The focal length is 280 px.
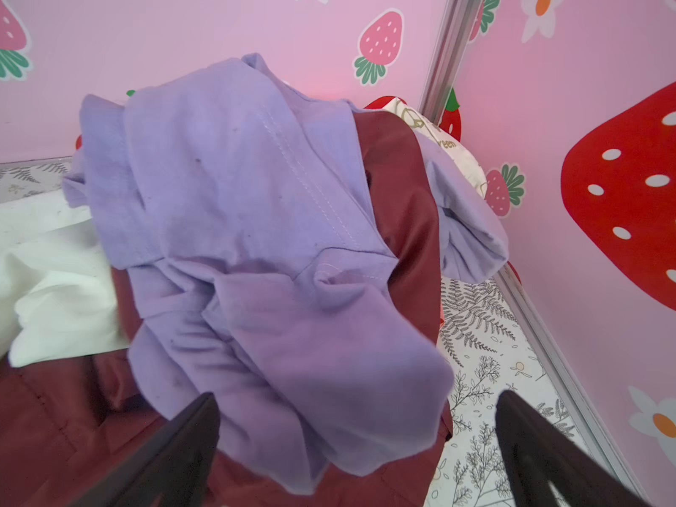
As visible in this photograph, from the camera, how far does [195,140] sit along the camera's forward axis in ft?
0.575

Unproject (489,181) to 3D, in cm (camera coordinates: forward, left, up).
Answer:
(41.1, -22.9, 10.2)

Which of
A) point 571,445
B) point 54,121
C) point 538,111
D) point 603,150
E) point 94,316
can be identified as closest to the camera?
point 571,445

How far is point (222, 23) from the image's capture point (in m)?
0.358

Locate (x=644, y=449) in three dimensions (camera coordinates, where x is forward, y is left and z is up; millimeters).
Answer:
(255, -293, -176)

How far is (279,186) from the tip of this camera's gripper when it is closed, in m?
0.127

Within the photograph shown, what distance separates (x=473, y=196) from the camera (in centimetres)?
25.3

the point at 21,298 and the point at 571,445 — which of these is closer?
the point at 571,445

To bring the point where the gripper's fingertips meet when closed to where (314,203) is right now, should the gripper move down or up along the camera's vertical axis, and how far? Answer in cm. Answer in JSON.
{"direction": "up", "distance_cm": 7.8}

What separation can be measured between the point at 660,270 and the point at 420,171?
21.9 cm

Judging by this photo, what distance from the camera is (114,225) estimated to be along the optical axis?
179 millimetres

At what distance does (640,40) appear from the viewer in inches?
8.29

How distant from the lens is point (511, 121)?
35.0 cm

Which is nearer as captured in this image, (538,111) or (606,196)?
(606,196)

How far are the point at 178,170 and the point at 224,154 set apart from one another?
0.027m

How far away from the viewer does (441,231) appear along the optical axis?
0.279m

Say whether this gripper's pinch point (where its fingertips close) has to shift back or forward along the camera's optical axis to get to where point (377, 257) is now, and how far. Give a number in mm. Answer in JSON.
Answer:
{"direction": "forward", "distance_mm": 87}

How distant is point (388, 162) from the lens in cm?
21.8

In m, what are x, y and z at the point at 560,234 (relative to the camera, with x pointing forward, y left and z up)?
(0.310, -0.258, 0.020)

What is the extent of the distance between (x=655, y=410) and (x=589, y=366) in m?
0.064

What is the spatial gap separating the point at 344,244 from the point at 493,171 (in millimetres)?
331

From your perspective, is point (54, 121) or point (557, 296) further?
point (54, 121)

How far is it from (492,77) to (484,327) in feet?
1.026

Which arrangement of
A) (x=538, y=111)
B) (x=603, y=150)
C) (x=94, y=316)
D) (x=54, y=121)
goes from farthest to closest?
1. (x=54, y=121)
2. (x=538, y=111)
3. (x=603, y=150)
4. (x=94, y=316)

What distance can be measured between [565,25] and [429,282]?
0.950 feet

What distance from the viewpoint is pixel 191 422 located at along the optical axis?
8.5 centimetres

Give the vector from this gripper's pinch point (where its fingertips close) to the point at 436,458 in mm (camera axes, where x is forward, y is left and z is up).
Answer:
(126, -72, -102)
